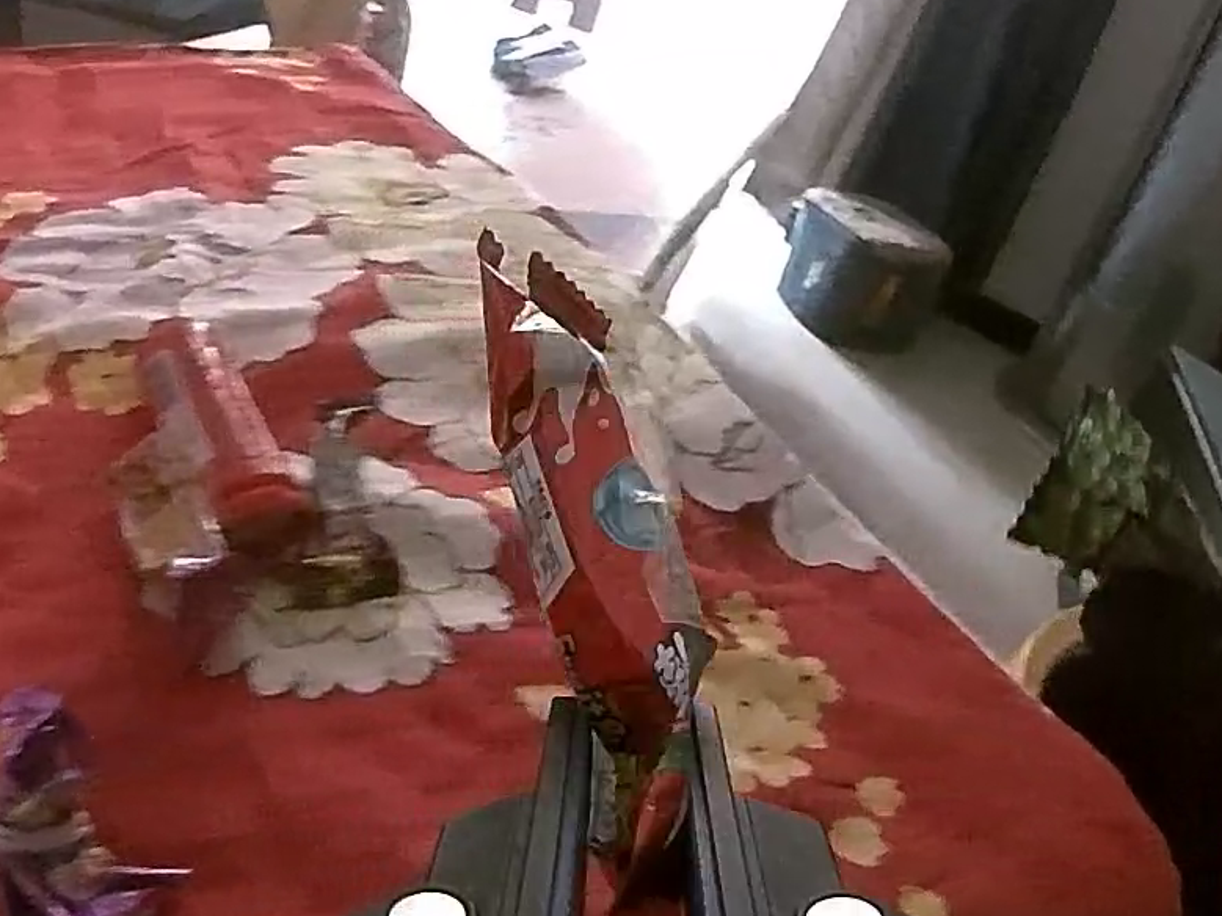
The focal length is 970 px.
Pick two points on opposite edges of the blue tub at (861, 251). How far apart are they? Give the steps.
True span ≈ 32.2 cm
Edges: (788, 258), (939, 292)
Span in pixels = √((939 − 788)² + (292 − 258)²) = 155 px
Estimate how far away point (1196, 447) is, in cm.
108.6
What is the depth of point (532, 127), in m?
1.125
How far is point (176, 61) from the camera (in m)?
0.565
